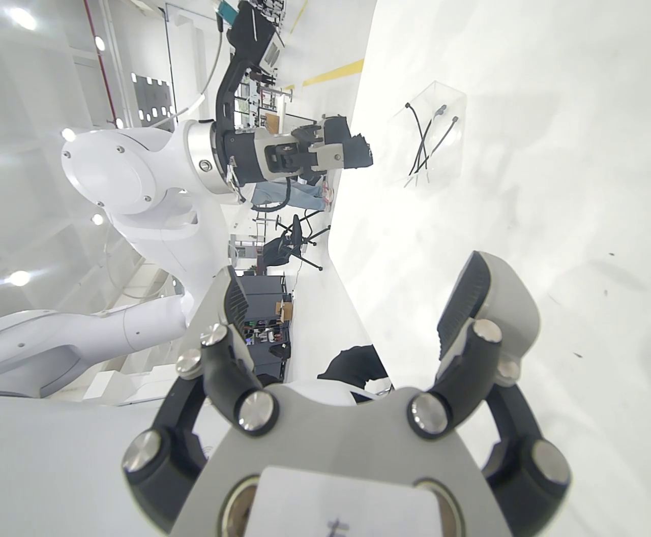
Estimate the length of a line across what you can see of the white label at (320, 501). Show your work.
Physical size ≈ 3.4 cm
Opposite edges: (254, 501), (437, 501)
Size in the image = 437 - 254 = 183 px
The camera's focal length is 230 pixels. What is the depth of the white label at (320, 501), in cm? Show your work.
Distance = focal length × physical size / size in the image = 230 × 3.4 / 183 = 4.3 cm
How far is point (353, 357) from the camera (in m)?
0.93
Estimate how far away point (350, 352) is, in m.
0.96
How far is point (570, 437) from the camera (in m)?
0.15
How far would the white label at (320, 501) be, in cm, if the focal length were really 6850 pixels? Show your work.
Distance = focal length × physical size / size in the image = 6850 × 3.4 / 183 = 127.3 cm
